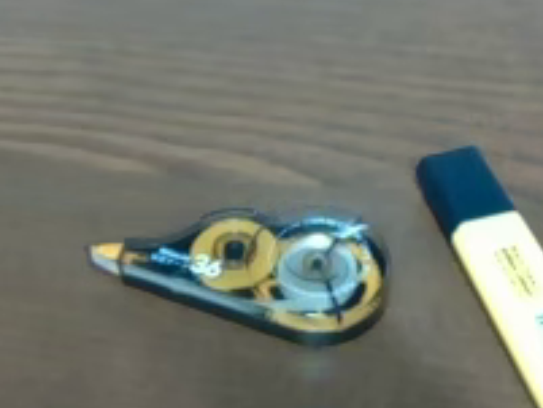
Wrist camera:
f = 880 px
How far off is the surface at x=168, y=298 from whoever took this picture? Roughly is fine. Approx. 29 cm.
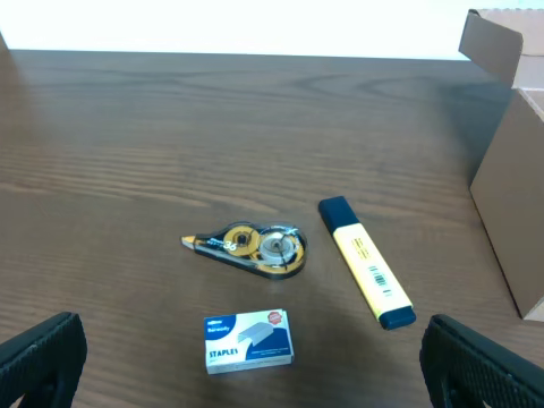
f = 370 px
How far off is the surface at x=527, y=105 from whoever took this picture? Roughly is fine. Approx. 26 cm.
